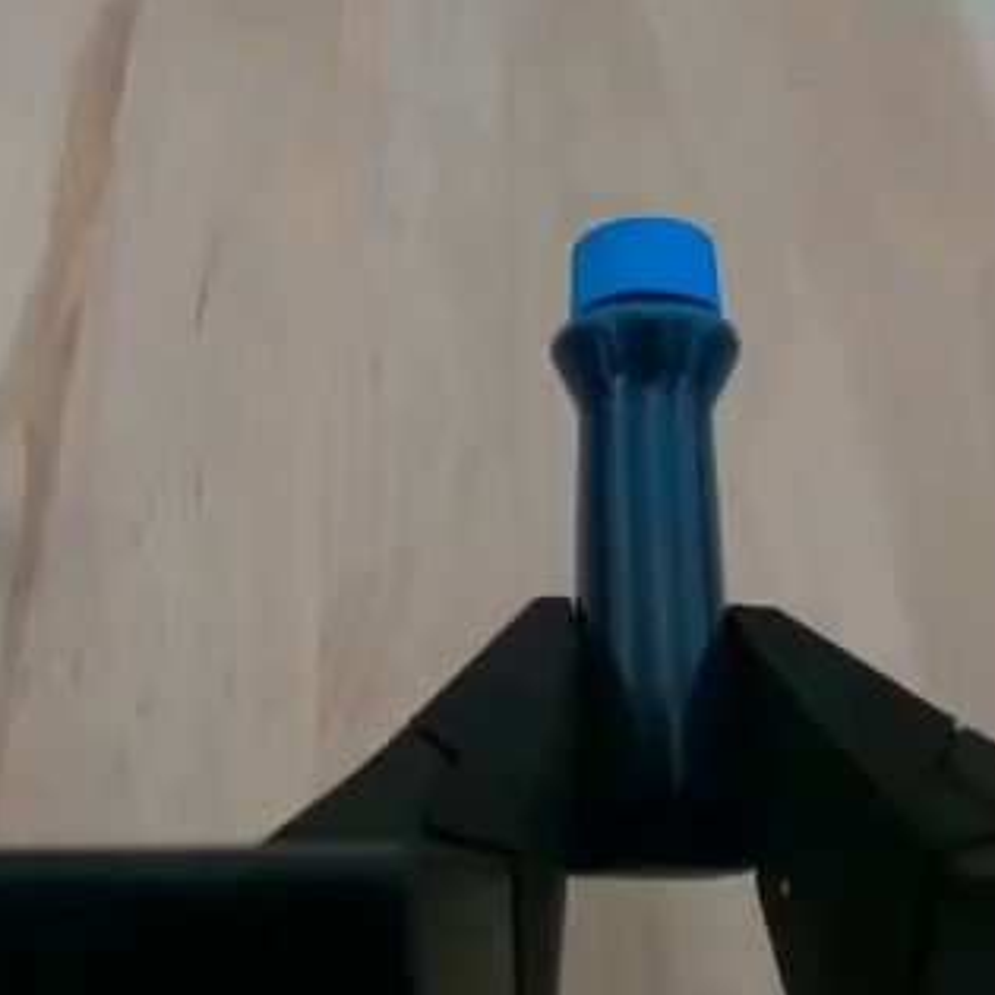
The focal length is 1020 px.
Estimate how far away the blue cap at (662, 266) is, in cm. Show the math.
Actual span ~ 1.6 cm
Edge pixels: (574, 271), (716, 264)
Span in pixels = sqrt((716 - 574)**2 + (271 - 264)**2) = 142 px
Depth = focal length * actual span / span in pixels = 1020 * 1.6 / 142 = 11.5 cm
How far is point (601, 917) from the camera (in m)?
0.14
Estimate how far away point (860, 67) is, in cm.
22.6
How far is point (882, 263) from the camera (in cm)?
19.9
